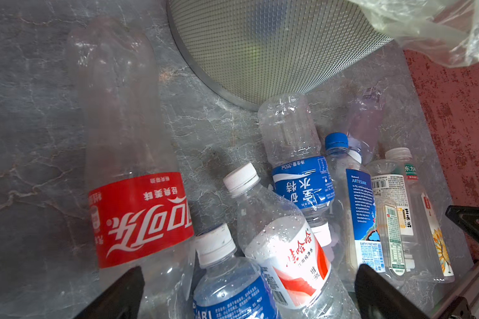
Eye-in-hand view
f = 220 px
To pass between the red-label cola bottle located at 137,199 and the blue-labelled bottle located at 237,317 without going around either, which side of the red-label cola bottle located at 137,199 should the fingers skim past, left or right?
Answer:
right
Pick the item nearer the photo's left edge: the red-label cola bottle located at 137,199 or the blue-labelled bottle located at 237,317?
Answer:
the red-label cola bottle
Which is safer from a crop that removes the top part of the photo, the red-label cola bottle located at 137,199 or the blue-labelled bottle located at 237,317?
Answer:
the blue-labelled bottle
